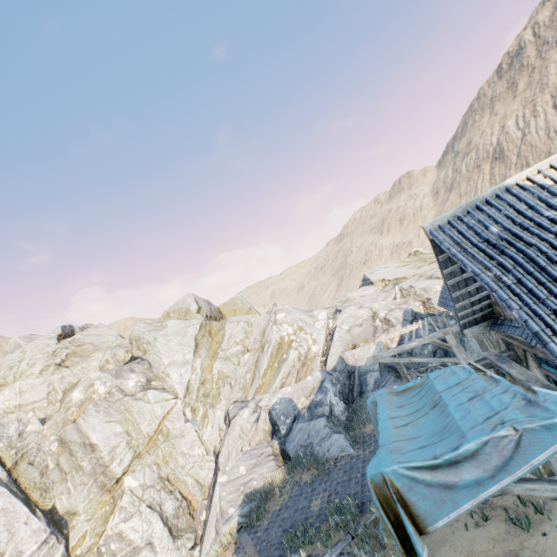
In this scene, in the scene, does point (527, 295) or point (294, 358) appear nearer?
point (527, 295)

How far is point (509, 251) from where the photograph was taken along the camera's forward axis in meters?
4.62

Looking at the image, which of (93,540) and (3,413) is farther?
(3,413)

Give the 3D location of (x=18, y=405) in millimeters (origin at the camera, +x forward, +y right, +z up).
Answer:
(20812, -19414, -9463)

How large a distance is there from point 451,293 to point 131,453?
21.7 m

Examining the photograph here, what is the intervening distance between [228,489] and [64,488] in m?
14.3

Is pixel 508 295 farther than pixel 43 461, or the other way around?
pixel 43 461

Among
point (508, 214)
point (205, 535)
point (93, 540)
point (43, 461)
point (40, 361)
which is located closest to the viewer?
point (508, 214)

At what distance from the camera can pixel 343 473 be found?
1028 centimetres

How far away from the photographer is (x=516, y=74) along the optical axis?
6738 centimetres

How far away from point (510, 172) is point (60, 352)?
7659cm

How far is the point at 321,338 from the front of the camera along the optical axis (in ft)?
63.4

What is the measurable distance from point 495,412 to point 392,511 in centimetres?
237

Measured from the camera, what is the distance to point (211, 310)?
29.3 m

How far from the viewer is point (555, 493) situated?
4.03 metres

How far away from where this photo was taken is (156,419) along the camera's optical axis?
19844mm

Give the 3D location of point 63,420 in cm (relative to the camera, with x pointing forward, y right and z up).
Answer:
(2055, -1583, -1050)

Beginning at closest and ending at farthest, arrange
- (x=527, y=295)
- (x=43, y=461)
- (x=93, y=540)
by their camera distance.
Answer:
(x=527, y=295) < (x=93, y=540) < (x=43, y=461)

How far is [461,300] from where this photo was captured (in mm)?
6922

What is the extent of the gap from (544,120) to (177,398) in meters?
75.1

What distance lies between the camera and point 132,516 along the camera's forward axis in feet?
54.9

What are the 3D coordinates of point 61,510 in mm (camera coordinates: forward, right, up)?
(17797, -13876, -14821)

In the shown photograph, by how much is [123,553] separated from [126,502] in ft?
8.03
